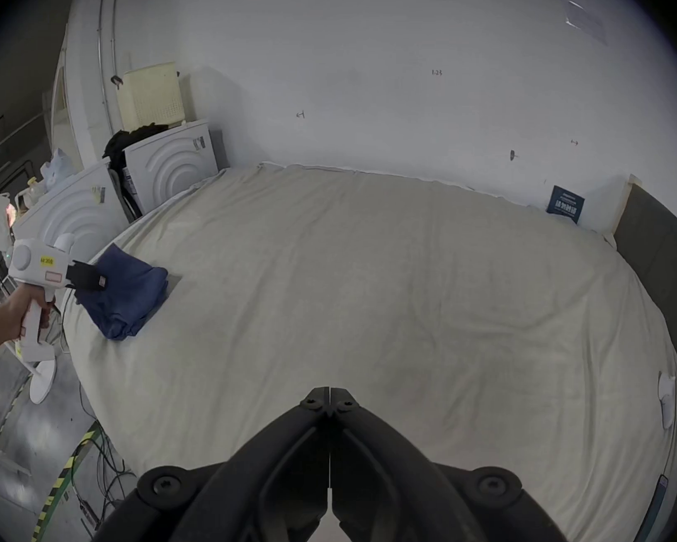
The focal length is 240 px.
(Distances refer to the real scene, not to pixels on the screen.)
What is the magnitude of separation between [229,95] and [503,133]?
1.452 meters

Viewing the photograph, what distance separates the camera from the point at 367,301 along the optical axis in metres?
0.371

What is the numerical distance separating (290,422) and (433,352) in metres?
0.270

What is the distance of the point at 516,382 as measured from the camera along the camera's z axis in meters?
0.240

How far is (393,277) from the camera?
0.412 m

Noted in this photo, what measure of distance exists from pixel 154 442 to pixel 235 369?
164 mm

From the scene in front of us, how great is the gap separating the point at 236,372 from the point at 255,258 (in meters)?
0.259

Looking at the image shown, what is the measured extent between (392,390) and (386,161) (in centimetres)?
100.4

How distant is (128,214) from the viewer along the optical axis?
87.4 cm

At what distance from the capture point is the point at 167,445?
0.622 feet

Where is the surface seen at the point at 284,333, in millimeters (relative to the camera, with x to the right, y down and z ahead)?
(-79, 91, 329)

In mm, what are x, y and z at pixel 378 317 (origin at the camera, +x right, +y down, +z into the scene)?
(61, 69, 346)

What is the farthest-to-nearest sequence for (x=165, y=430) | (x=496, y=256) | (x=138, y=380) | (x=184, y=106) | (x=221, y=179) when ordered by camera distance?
(x=184, y=106) → (x=221, y=179) → (x=496, y=256) → (x=138, y=380) → (x=165, y=430)

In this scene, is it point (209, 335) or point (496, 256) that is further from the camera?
point (496, 256)

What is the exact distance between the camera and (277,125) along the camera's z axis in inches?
43.74

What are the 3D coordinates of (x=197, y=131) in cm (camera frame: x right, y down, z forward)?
(-80.7, -83.7, 106.8)

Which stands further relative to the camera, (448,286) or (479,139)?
(479,139)

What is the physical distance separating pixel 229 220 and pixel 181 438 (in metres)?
0.568

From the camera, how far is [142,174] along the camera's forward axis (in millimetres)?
851

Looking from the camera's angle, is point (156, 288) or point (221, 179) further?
point (221, 179)

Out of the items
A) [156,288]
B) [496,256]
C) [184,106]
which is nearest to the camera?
[156,288]

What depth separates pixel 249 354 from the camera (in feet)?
0.993

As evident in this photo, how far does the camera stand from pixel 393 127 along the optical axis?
89.9cm
